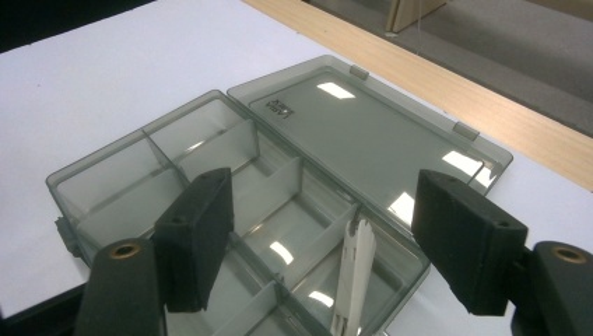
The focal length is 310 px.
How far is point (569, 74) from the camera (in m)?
1.417
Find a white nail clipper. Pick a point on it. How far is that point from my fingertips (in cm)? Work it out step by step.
Where the fingertips would meet: pixel (320, 185), depth ≈ 11.2 cm
White nail clipper: pixel (357, 254), depth ≈ 16.9 cm
Forward = object depth − fingertip depth = 16.9 − 11.2 = 5.7 cm
Right of the fingertips ≈ 2.5 cm
Down from the fingertips ≈ 4.1 cm
Distance = √(forward² + right² + down²) = √(5.7² + 2.5² + 4.1²) = 7.5 cm
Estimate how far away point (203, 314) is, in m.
0.178
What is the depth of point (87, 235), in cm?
16.9
